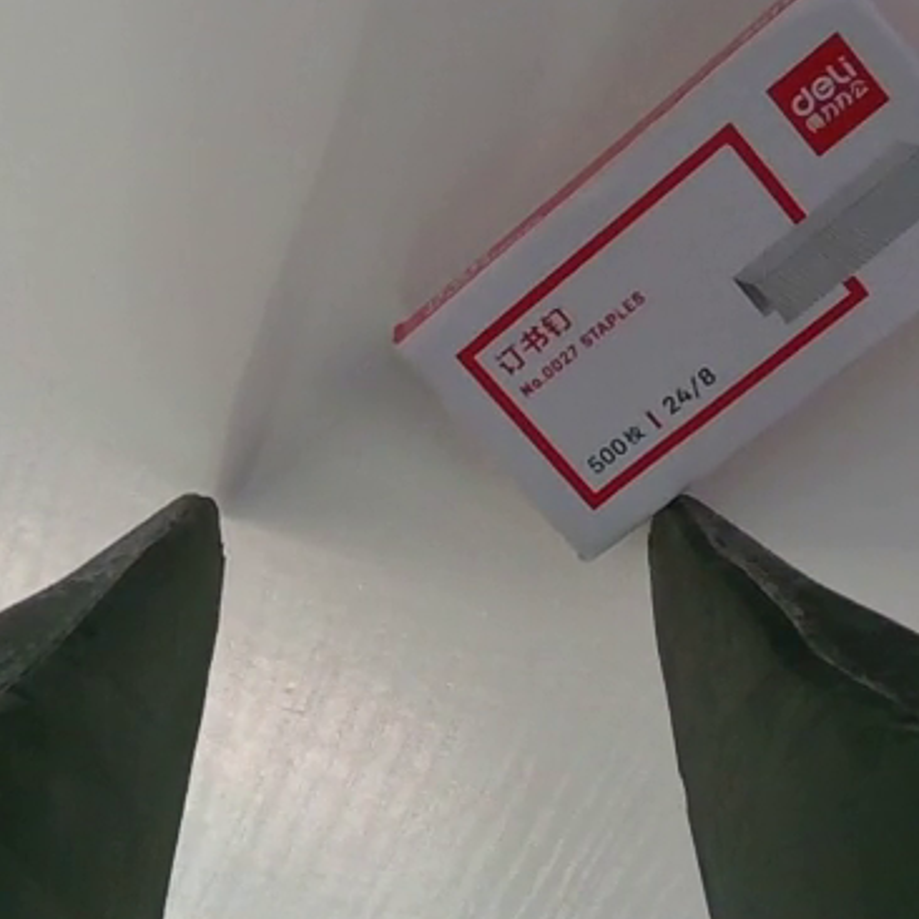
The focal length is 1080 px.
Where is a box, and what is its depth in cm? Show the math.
Position in the image: (802, 199)
Edge pixels: (613, 148), (809, 394)
Size in pixels = √((809 - 613)² + (394 - 148)²) = 315 px
Real size ≈ 3.7 cm
Depth = focal length × real size / size in pixels = 1080 × 3.7 / 315 = 12.7 cm
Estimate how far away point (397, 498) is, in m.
0.153
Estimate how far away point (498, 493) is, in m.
0.152
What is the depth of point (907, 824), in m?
0.068
